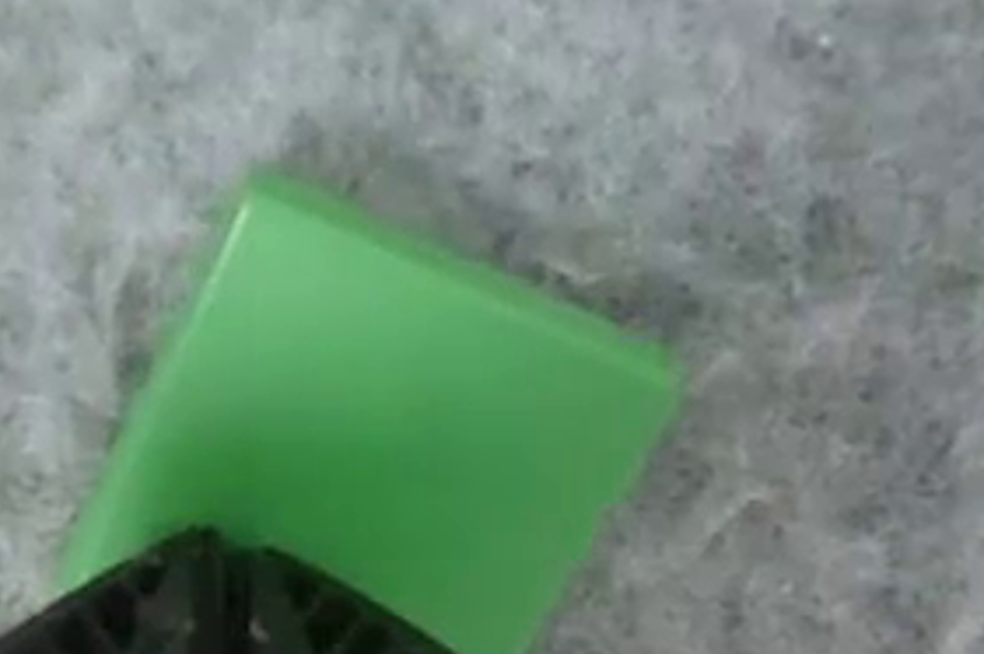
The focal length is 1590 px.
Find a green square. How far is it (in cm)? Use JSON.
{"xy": [376, 407], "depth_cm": 11.8}
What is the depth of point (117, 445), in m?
0.120
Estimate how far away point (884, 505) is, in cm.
13.0
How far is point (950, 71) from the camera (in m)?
0.126
